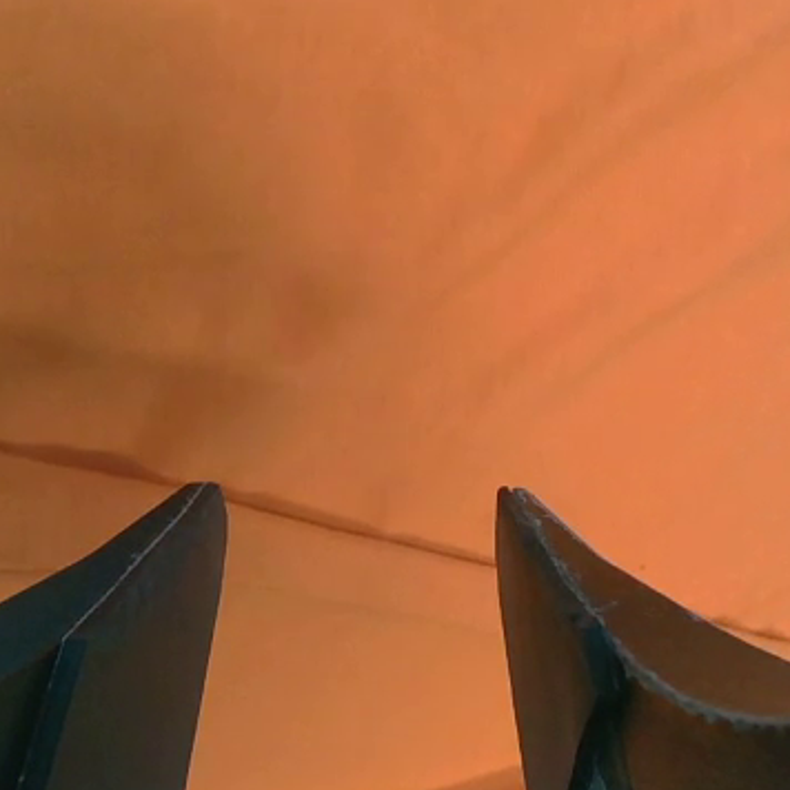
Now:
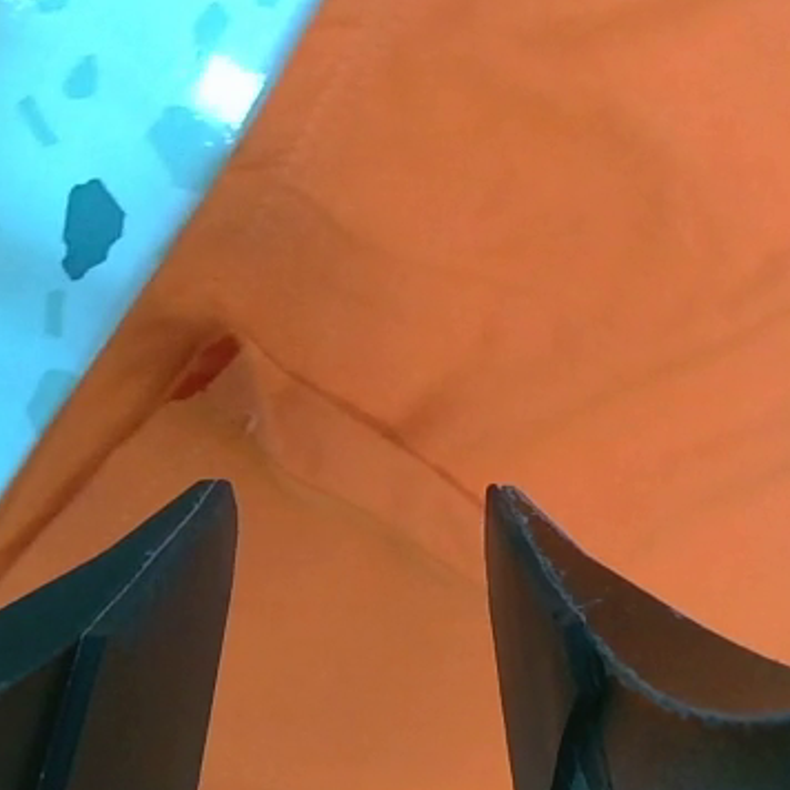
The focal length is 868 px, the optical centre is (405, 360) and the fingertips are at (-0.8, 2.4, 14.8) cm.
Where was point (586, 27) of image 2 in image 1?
out of view
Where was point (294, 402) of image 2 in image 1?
out of view
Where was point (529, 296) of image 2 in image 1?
[247, 259]
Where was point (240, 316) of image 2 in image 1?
out of view
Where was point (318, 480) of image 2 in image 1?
[35, 560]
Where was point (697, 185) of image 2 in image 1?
[427, 66]
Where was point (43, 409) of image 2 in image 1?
out of view
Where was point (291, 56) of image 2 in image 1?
out of view
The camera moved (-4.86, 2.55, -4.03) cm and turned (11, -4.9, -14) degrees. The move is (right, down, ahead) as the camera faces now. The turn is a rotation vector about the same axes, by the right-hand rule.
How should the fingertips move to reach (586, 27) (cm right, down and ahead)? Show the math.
Match in image 1: out of view, so can't triangulate
Depth by eye ≈ 21.4 cm
Right of the camera = (x - centre x) · depth / focal length = (586 - 405) · 21.4 / 868 = 4.5 cm
Down from the camera = (y - centre y) · depth / focal length = (27 - 360) · 21.4 / 868 = -8.2 cm
From the fingertips = (right, down, depth) - fingertips = (4.5, -8.2, 21.4) - (-0.8, 2.4, 14.8) = (5.3, -10.6, 6.6) cm
Is that point where the fingertips would close? no
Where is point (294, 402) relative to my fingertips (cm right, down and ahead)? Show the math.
Match in image 1: out of view, so can't triangulate
Depth by eye ≈ 20.2 cm
Right of the camera = (x - centre x) · depth / focal length = (294 - 405) · 20.2 / 868 = -2.6 cm
Down from the camera = (y - centre y) · depth / focal length = (402 - 360) · 20.2 / 868 = 1.0 cm
From the fingertips = (right, down, depth) - fingertips = (-2.6, 1.0, 20.2) - (-0.8, 2.4, 14.8) = (-1.8, -1.4, 5.4) cm
Is that point where the fingertips would close? no
